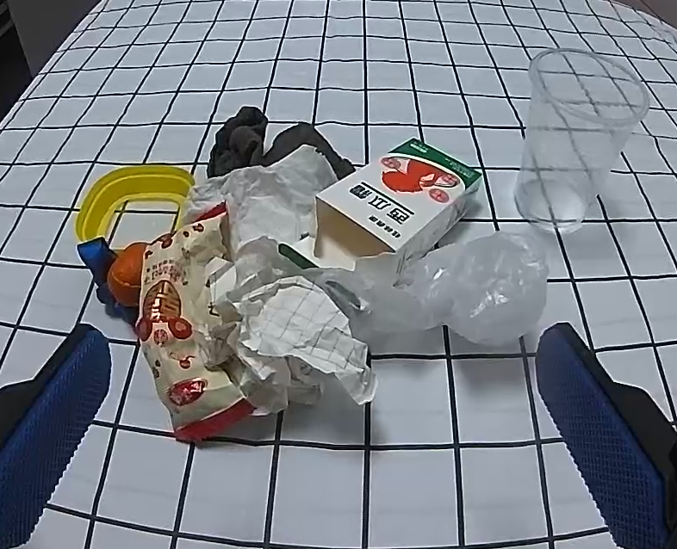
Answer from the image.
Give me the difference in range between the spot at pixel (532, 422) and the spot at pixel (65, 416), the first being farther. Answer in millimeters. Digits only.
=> 142
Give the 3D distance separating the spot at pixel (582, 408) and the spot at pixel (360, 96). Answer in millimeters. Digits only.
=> 350
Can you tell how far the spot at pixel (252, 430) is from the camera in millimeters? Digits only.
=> 230
